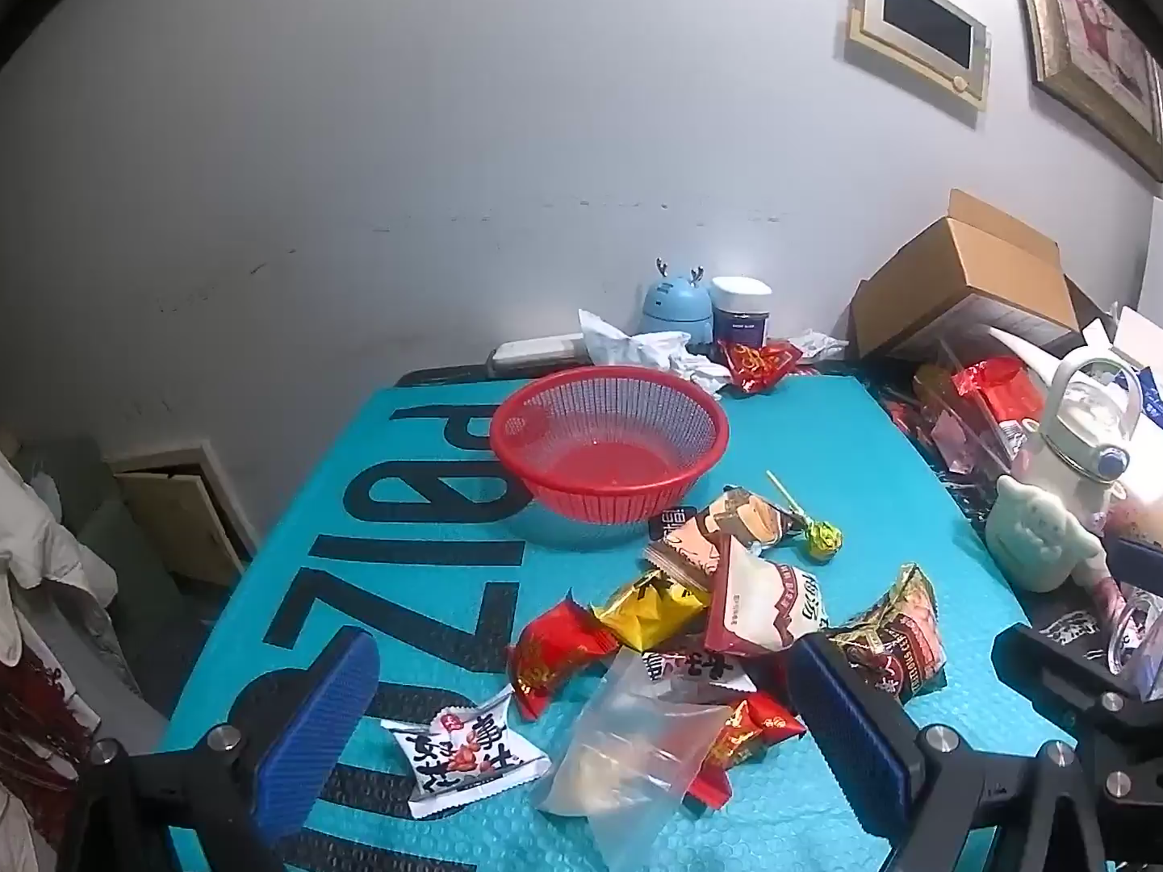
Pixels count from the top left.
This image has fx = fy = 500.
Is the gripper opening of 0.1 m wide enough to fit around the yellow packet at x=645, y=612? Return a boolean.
True

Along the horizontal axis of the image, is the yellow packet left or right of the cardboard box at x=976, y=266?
left

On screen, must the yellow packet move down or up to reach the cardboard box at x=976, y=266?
up

